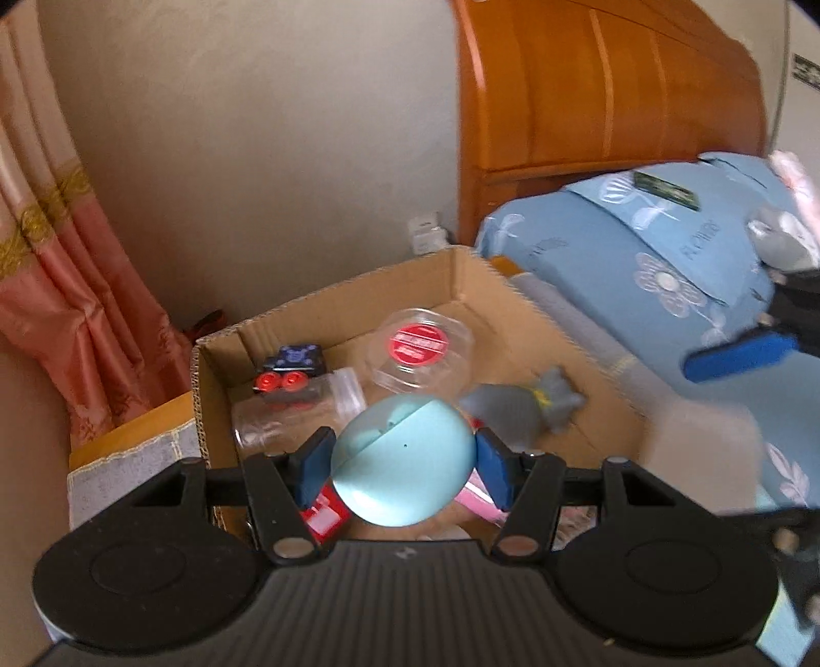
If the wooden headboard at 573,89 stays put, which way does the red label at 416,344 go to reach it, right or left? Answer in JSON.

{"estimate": "right"}

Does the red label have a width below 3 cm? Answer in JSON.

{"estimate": false}

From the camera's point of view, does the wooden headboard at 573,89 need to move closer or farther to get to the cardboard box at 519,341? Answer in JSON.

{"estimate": "closer"}

